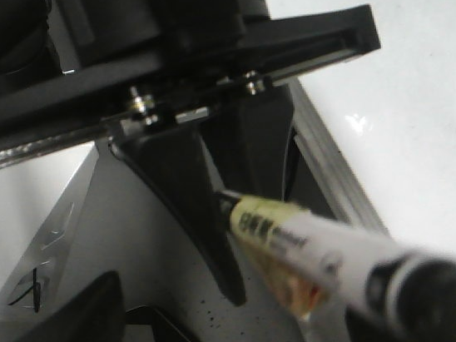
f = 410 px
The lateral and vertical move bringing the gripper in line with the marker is 30 millimeters right and 30 millimeters up.
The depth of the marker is 68 millimeters.
